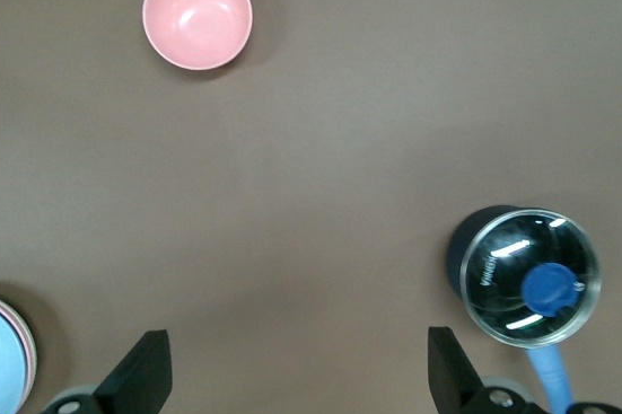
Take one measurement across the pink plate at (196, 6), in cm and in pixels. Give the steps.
True span ~ 14.1 cm
Edge pixels: (142, 15), (252, 15)
Span in pixels = 252 - 142 = 110 px
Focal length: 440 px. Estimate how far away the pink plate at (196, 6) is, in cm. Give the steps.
Distance from the camera = focal length * true span / span in pixels = 440 * 14.1 / 110 = 56.4 cm
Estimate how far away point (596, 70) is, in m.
0.614
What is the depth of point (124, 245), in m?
0.612
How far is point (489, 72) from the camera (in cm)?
61.2
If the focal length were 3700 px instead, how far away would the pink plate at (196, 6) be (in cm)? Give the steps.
Distance from the camera = focal length * true span / span in pixels = 3700 * 14.1 / 110 = 474.3 cm
